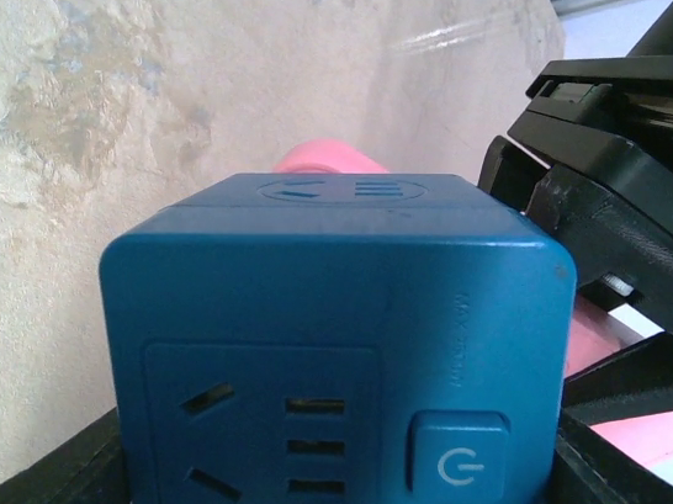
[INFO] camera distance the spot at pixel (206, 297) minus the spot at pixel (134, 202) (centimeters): -15
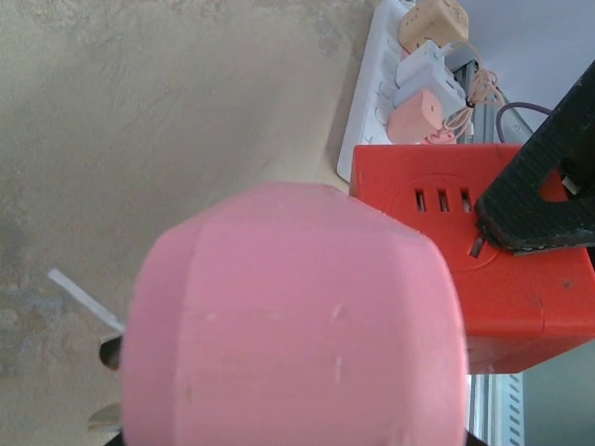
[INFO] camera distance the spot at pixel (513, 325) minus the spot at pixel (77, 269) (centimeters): -11
